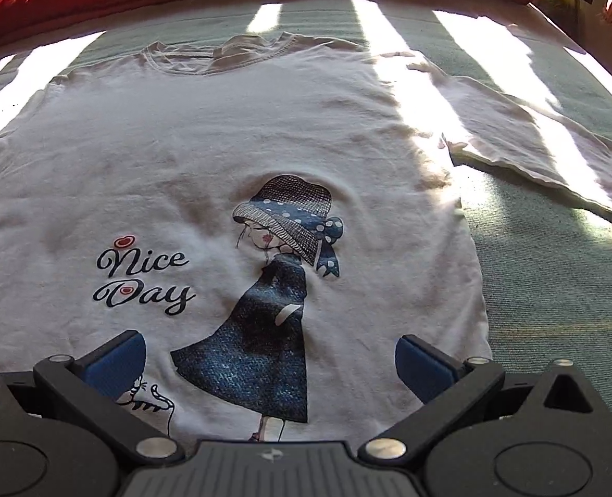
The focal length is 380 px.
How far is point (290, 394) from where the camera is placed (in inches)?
6.91

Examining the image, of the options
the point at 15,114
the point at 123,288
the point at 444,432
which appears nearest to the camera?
the point at 444,432

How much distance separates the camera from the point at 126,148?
29.2cm

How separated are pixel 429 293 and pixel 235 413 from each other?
120mm

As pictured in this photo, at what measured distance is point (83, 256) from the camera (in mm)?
226

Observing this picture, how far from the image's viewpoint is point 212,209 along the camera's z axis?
24.8 cm

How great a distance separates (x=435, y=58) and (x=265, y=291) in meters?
0.36

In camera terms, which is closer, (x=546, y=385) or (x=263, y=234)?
(x=546, y=385)

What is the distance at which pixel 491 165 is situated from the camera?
272mm

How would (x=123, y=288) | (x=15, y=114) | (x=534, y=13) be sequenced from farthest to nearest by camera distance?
(x=534, y=13) > (x=15, y=114) > (x=123, y=288)

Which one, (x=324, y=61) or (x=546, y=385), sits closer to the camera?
(x=546, y=385)

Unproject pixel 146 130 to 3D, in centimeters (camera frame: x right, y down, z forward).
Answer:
(-13.8, -10.3, 30.7)

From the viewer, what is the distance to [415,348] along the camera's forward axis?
118 millimetres

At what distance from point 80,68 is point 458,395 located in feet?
1.80

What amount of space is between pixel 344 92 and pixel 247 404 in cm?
27.3

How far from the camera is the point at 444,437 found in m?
0.06

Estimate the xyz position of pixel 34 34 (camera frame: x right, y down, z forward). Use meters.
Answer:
(-0.602, -0.491, 0.616)

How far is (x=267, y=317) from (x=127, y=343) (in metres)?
0.09

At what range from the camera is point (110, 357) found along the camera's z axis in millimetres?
101

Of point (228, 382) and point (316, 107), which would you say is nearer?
point (228, 382)

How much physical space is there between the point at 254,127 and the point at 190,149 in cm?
5.4

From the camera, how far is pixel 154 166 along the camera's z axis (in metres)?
0.28

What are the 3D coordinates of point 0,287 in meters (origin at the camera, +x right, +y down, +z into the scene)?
(-0.211, 0.028, 0.208)
